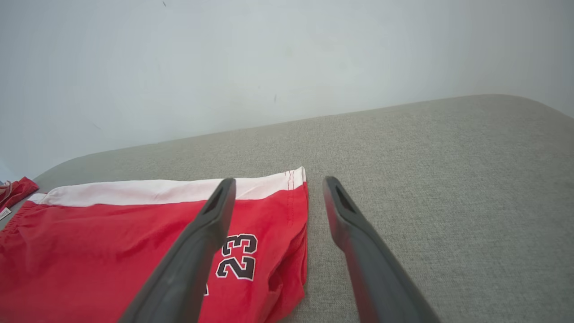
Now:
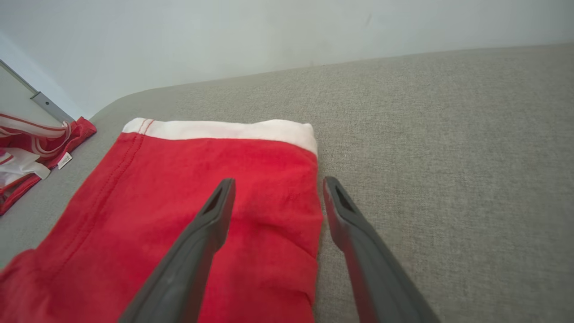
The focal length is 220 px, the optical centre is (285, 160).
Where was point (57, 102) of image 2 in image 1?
out of view
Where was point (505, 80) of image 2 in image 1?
[335, 131]
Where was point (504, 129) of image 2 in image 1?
[323, 158]
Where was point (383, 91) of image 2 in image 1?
[267, 143]
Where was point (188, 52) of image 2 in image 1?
[135, 121]
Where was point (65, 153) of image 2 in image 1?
[4, 208]
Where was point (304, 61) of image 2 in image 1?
[233, 127]
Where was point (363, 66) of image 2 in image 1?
[262, 128]
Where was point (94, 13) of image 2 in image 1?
[50, 89]
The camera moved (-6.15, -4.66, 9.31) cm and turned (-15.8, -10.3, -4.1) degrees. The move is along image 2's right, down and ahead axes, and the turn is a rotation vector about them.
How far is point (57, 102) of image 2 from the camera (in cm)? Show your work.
Match in image 1: out of view, so can't triangulate
Depth ≈ 82.1 cm
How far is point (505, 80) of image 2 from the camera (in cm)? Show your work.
Match in image 1: (335, 131)
Lens distortion: too large to triangulate
Depth ≈ 18.2 cm
